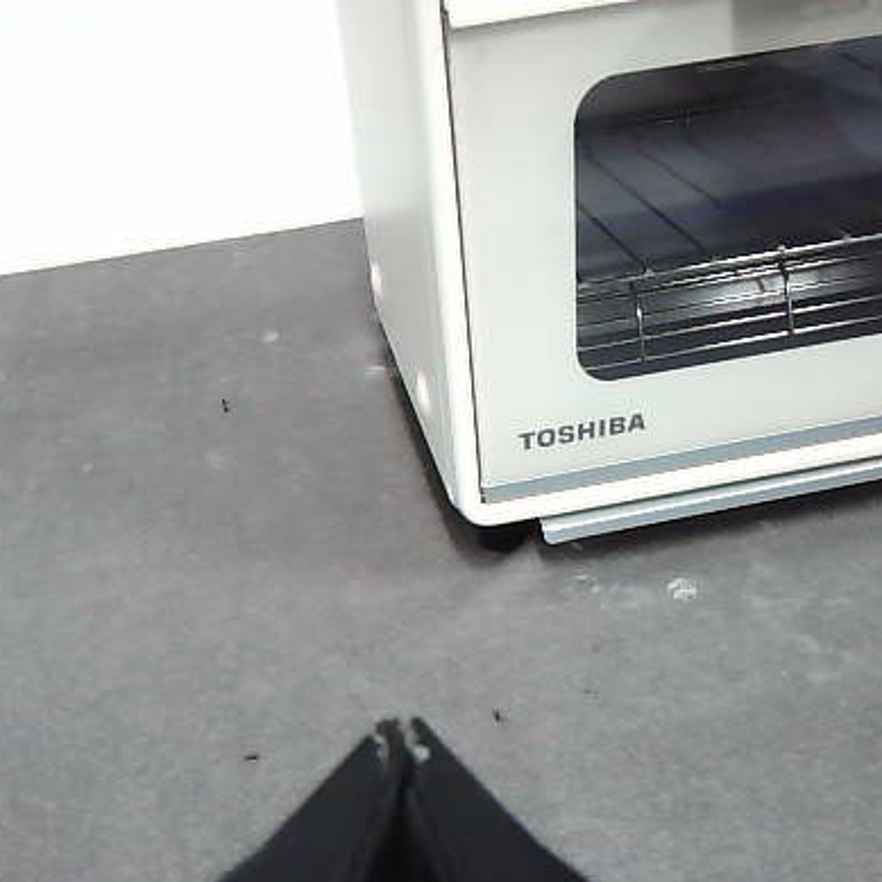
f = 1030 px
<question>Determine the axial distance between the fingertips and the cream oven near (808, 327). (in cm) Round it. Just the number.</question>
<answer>22</answer>
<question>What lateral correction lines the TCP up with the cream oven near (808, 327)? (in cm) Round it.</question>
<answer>13 to the right</answer>
